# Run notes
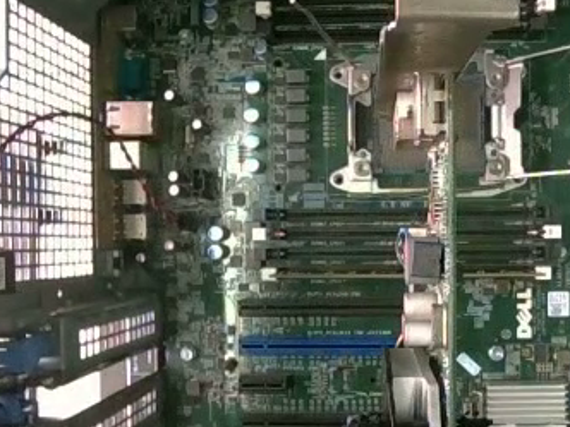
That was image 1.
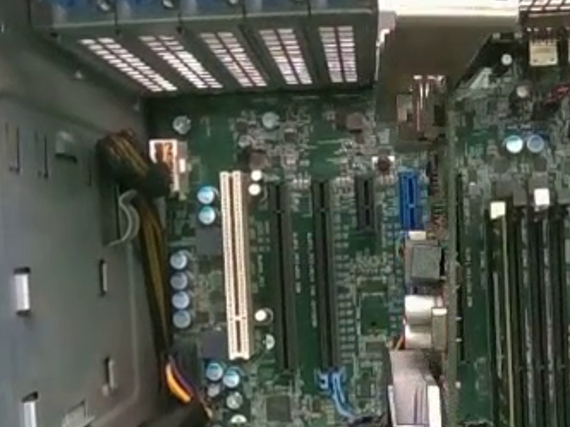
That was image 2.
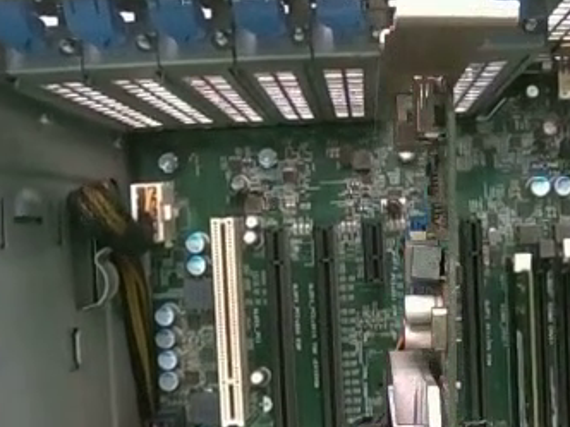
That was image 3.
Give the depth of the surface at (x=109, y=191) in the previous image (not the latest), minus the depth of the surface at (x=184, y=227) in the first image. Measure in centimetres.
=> -8.6 cm
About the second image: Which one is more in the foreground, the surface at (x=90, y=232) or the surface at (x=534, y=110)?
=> the surface at (x=90, y=232)
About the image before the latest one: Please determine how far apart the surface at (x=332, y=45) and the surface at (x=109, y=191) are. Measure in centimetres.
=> ~10.8 cm
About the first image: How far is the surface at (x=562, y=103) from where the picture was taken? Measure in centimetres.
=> ~34.1 cm
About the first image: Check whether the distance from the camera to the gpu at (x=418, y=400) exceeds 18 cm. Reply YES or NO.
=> NO
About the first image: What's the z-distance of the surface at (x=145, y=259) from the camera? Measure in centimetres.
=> ~37.1 cm
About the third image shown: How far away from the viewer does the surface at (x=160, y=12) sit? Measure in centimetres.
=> ~17.2 cm
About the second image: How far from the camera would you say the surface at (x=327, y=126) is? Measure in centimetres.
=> ~32.3 cm
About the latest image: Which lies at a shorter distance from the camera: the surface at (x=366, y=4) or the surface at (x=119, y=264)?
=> the surface at (x=366, y=4)
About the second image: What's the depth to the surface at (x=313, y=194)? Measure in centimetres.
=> ~31.6 cm
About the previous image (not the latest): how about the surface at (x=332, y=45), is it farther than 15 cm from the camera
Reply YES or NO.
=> YES
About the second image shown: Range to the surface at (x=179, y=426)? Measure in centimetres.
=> ~26.6 cm
